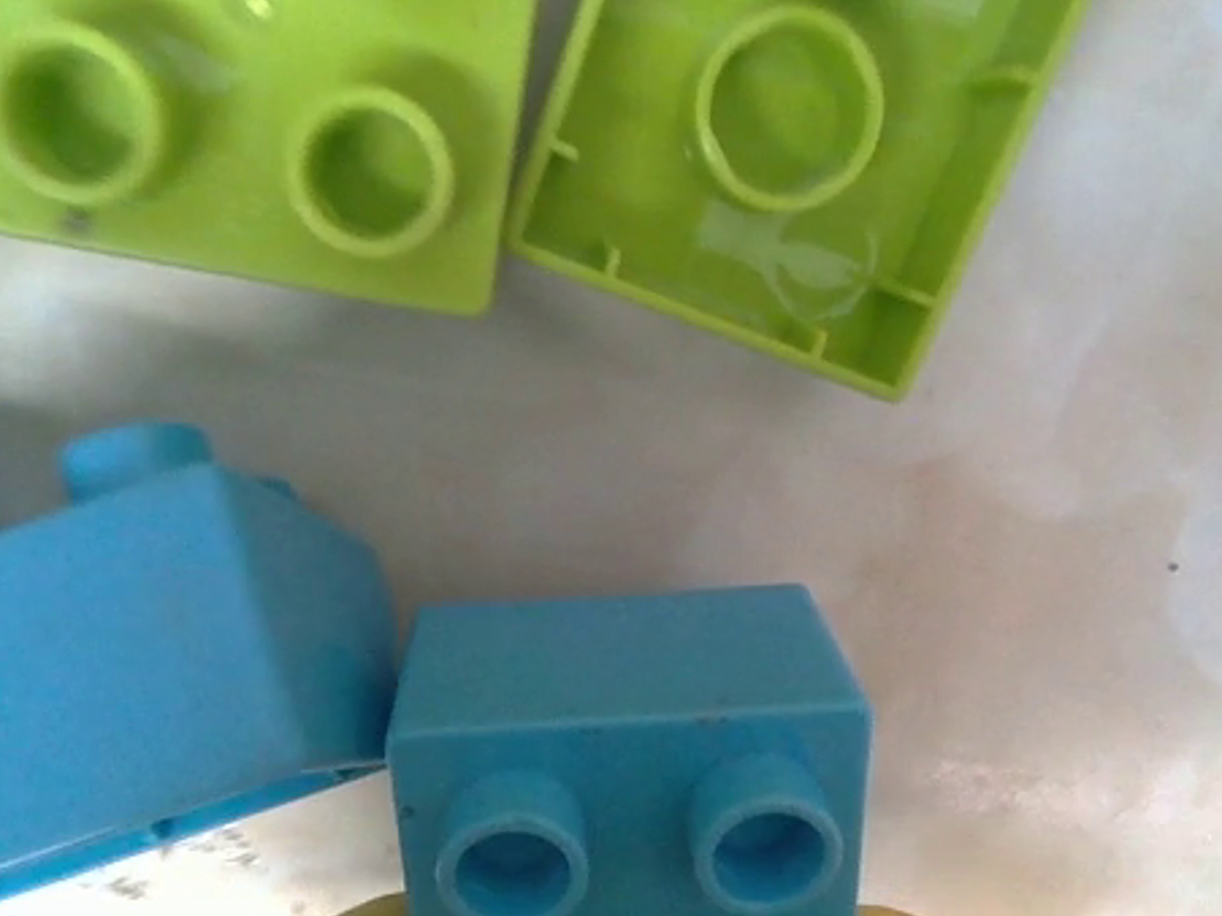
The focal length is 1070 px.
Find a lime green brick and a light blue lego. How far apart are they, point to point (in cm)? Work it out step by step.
Lime green brick: at (261, 90), depth ≈ 6.2 cm
Light blue lego: at (627, 771), depth ≈ 6.9 cm
Difference across the image ≈ 4.6 cm
Depth difference = 6.9 - 6.2 = 0.7 cm
Straight-line distance = √(difference across the image² + depth difference²) = √(4.6² + 0.7²) = 4.7 cm
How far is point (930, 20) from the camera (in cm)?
7.5
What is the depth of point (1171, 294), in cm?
9.3
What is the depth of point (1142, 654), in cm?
10.6
